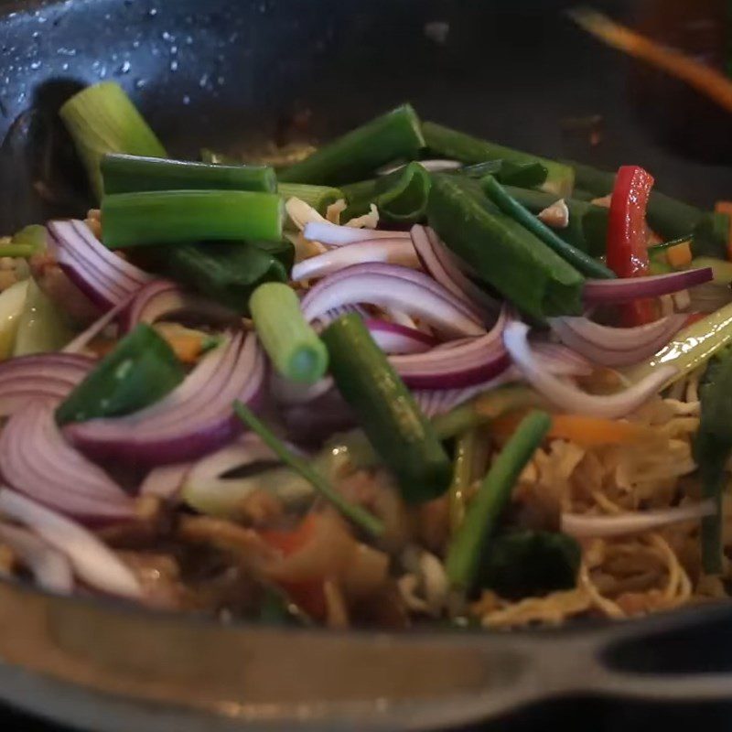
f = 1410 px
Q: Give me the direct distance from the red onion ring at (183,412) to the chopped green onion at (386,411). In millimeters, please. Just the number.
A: 50
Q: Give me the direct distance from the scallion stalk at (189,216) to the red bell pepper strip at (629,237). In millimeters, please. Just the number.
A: 129
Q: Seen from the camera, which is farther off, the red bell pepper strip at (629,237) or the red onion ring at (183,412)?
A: red bell pepper strip
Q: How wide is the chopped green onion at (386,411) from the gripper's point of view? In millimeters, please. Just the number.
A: 14
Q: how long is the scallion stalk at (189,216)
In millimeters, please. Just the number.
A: 49
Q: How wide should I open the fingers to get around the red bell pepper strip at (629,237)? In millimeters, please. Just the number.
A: 11
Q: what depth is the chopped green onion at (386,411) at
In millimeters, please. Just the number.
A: 337
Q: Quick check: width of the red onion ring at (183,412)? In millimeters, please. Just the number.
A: 17
